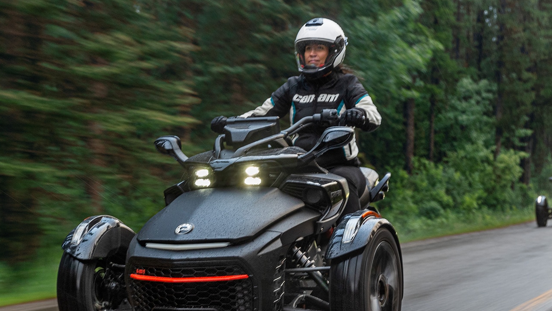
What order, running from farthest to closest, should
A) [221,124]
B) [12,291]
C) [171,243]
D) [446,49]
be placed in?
[446,49] → [12,291] → [221,124] → [171,243]

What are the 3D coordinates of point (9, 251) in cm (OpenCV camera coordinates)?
(-360, 129, 969)

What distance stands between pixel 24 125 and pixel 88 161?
1.00 metres

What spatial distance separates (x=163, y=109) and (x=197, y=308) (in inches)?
227

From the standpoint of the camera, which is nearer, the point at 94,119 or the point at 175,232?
the point at 175,232

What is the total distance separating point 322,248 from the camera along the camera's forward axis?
5.60 meters

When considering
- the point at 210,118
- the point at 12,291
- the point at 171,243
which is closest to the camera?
the point at 171,243

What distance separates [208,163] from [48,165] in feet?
15.4

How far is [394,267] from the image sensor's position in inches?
209

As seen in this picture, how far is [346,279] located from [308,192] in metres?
0.83

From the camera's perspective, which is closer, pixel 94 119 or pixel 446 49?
pixel 94 119

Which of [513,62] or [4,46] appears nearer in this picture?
[4,46]

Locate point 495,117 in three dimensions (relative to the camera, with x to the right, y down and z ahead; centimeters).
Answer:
(1178, -201, 3878)

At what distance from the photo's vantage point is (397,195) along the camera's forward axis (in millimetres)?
27078

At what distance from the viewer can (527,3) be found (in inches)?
1524

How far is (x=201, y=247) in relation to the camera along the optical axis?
4570 mm

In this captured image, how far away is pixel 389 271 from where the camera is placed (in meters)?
5.24

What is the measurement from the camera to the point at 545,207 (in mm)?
19855

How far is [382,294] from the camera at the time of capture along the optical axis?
201 inches

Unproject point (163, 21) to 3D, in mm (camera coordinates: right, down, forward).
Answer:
(-1665, -1962, 10695)

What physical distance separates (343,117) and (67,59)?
192 inches

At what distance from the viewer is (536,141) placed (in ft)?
162

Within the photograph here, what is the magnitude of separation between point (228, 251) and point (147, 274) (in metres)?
0.58
